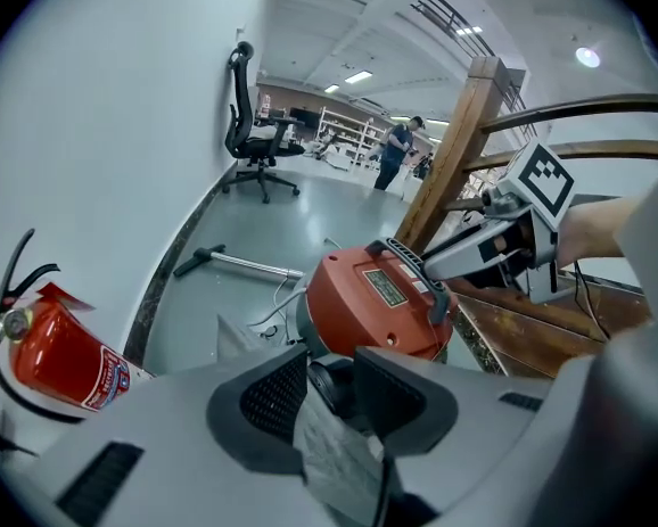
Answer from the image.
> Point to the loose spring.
I don't see the loose spring anywhere in the frame.
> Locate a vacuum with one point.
(370, 309)
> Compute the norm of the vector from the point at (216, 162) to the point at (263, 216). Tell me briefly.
Roughly 25.2 inches.
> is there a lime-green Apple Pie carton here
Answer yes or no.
no
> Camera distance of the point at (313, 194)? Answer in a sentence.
That's 67.9 inches.
